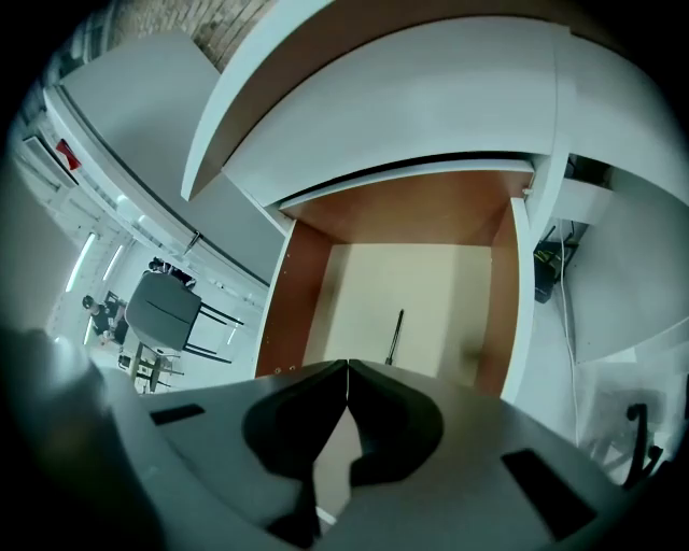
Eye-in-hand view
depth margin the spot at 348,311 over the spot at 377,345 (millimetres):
40
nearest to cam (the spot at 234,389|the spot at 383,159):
spot at 234,389
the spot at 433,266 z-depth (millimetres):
213
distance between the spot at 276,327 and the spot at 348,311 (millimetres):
118
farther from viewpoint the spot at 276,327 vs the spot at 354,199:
spot at 276,327
